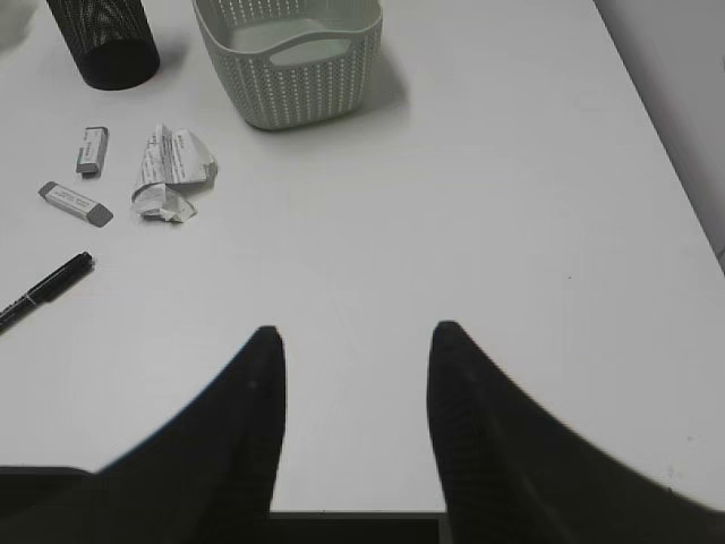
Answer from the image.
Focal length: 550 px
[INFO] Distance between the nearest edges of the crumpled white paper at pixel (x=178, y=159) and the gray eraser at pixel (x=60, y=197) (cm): 2.3
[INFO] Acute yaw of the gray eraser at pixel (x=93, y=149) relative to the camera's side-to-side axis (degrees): 82
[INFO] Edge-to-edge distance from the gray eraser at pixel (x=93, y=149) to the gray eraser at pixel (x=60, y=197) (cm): 1.8
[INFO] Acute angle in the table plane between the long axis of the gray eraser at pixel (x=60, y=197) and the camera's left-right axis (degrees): 28
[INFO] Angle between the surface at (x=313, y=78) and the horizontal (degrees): 83
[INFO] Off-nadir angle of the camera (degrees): 35
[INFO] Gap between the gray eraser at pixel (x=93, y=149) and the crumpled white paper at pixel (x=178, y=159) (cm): 5.5
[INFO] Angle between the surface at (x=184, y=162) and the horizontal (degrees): 27
